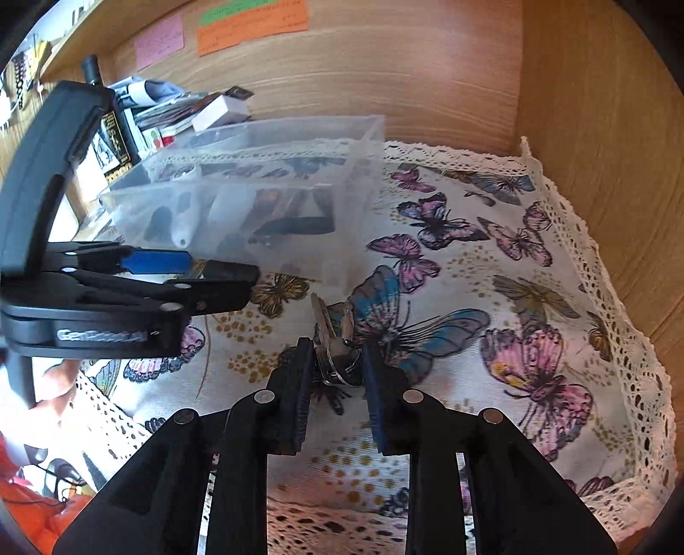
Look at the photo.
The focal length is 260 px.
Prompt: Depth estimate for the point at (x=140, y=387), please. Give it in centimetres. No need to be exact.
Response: 12

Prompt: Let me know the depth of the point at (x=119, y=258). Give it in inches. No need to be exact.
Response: 5

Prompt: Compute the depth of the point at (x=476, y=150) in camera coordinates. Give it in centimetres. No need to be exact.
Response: 33

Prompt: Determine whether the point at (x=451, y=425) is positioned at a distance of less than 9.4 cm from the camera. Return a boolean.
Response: True

